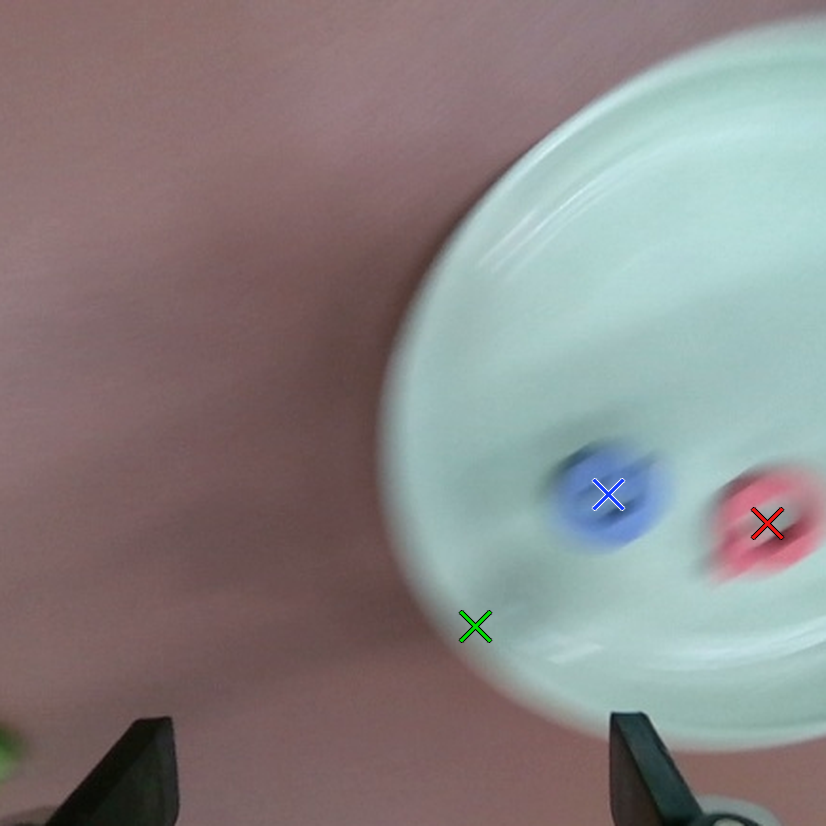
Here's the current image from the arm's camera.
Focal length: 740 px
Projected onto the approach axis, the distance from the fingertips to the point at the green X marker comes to 2.1 in.
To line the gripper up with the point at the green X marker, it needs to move 0.8 in to the right.
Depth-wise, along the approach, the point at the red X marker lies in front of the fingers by 2.5 in.
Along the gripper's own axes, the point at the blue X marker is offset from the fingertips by 2.4 in to the right, 1.7 in up and 2.3 in forward.
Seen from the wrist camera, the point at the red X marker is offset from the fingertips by 4.4 in to the right.
